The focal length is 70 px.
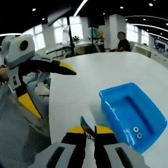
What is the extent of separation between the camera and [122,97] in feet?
0.69

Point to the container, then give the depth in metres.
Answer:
(134, 113), 0.161 metres

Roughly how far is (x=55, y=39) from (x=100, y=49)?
2.63 m

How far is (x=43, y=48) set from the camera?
10.729ft

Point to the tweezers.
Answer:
(84, 123)

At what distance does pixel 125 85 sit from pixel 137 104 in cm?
7.2

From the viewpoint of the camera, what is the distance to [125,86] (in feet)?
0.62

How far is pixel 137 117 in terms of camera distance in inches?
5.83

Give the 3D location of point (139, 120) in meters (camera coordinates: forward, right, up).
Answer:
(0.140, 0.148, -0.097)

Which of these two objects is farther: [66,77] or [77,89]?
[66,77]

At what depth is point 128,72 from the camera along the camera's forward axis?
1.168ft

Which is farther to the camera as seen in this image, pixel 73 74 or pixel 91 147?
pixel 73 74

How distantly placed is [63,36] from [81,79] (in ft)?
2.72

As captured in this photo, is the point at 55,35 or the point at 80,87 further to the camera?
the point at 55,35

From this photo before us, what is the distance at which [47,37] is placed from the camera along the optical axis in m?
3.02

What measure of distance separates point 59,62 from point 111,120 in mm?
184

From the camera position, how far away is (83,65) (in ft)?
1.55

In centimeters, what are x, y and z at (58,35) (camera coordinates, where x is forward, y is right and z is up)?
(313.2, -141.6, 257.2)

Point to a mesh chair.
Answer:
(8,122)

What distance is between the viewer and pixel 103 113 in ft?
0.60
